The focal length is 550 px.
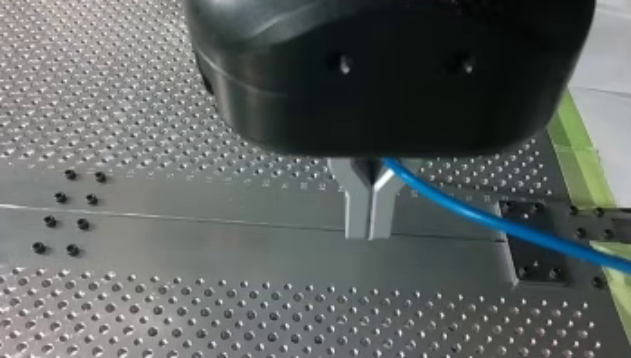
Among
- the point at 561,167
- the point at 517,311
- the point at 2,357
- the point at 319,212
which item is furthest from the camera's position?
the point at 561,167

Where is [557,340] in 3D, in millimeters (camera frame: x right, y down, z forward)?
(217, 145, 484)

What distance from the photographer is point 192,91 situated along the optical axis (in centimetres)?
67.1

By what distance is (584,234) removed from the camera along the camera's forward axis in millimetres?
566

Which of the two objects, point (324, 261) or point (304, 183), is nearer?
point (324, 261)

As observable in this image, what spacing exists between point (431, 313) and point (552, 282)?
127 millimetres

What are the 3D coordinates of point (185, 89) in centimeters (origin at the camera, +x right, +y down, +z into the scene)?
(-15.7, -10.8, 67.2)

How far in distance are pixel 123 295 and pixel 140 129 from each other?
212 mm

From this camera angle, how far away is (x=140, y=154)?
23.47 inches

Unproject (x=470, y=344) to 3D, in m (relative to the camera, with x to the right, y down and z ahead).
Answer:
(0.136, 0.145, 0.475)

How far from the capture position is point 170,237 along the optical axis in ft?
1.731

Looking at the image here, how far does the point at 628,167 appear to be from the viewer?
639 mm

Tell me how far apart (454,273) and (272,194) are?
201 mm

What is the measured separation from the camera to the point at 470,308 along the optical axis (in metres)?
0.502

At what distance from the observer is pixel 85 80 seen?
0.670 meters

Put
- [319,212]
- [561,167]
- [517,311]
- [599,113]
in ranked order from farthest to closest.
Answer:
[599,113] → [561,167] → [319,212] → [517,311]

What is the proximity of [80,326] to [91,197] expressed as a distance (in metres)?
0.138

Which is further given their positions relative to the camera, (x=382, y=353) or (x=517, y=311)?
(x=517, y=311)

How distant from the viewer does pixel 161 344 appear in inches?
18.17

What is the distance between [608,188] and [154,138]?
1.675ft

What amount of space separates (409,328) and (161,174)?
0.296 metres

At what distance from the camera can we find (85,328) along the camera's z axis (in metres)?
0.462
